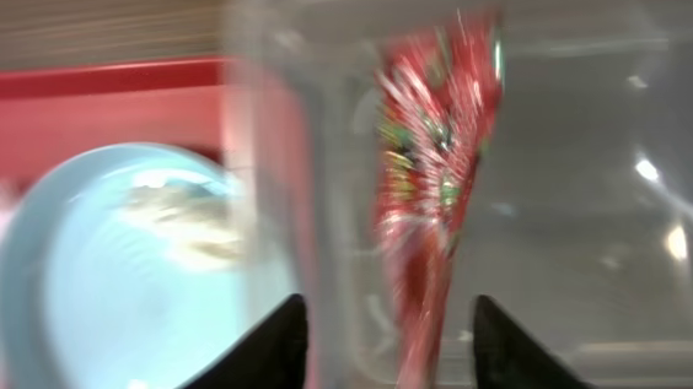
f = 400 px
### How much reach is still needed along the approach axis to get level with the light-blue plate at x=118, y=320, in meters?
0.106 meters more.

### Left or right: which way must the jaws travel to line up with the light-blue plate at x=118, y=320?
For the light-blue plate at x=118, y=320, it's left.

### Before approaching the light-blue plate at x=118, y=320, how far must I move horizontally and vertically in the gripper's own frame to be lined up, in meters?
You'd move 0.165 meters left and 0.113 meters down.

